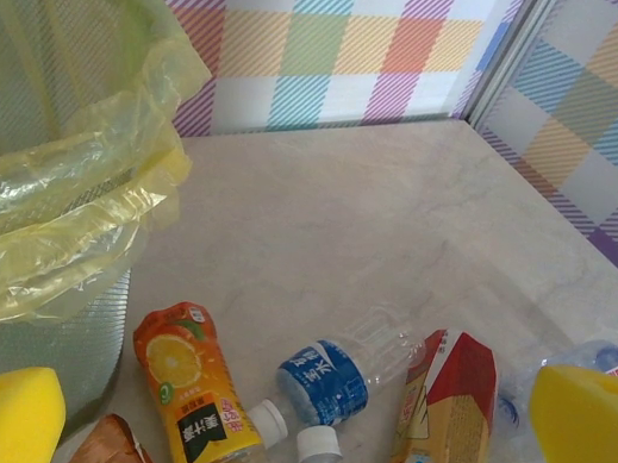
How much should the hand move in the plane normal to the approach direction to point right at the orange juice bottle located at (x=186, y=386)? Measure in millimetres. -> Move the gripper 75 mm left and 179 mm down.
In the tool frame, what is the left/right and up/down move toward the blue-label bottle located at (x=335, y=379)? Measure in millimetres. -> To line the gripper up with the blue-label bottle located at (x=335, y=379) in its own frame, it should move 33 mm right and 195 mm down.
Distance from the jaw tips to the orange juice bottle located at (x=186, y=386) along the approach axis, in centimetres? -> About 17.4 cm, forward only.
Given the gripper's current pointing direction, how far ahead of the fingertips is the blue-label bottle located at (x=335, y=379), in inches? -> Looks like 7.8 in.
